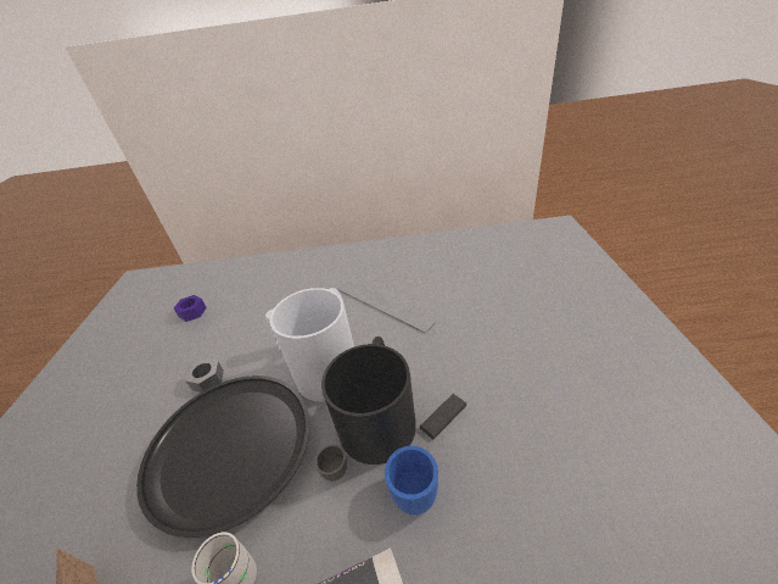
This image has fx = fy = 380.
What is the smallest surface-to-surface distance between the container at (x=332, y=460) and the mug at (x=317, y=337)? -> 69 mm
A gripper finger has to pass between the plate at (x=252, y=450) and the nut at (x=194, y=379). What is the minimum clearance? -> 11 mm
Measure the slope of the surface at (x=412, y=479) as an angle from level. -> 1°
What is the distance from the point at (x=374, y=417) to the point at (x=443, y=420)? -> 108 mm
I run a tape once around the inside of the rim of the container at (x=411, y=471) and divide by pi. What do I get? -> 40 mm
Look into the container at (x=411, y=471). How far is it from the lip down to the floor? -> 38 mm
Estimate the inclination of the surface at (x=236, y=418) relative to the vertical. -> 90°
